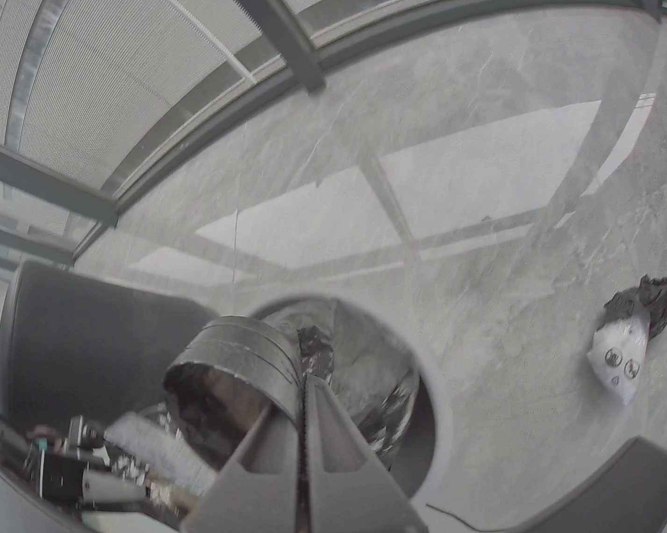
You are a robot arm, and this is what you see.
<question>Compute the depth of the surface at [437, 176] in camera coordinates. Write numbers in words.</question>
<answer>forty-one centimetres</answer>
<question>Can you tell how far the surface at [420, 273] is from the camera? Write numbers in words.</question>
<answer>thirty-nine centimetres</answer>
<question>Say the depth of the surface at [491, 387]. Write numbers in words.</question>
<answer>thirty-one centimetres</answer>
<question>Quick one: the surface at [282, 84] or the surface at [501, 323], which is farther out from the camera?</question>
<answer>the surface at [282, 84]</answer>
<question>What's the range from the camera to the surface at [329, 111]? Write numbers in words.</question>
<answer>fifty-five centimetres</answer>
